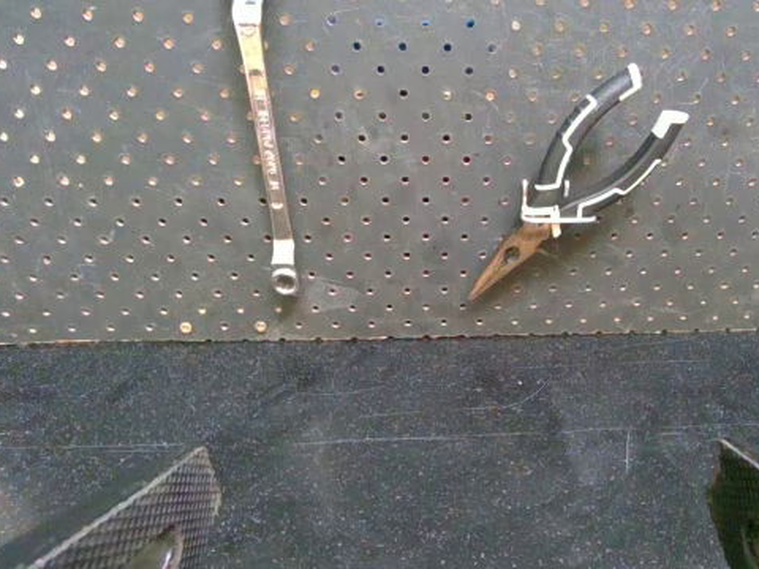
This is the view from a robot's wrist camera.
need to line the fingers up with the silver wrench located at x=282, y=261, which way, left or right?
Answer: Left.
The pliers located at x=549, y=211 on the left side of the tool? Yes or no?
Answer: No.
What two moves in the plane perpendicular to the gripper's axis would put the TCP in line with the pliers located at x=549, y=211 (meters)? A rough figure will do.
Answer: Right: 0.04 m, down: 0.02 m.
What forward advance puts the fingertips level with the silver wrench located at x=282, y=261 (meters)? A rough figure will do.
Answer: Around 0.22 m.
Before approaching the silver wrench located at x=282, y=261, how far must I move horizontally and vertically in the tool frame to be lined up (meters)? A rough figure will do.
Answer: Left: 0.12 m, down: 0.06 m.
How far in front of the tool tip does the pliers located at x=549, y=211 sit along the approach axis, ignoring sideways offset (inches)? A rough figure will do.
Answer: Around 9 in.
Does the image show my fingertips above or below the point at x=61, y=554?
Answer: Above.
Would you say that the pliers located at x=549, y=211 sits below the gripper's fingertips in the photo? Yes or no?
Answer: No.
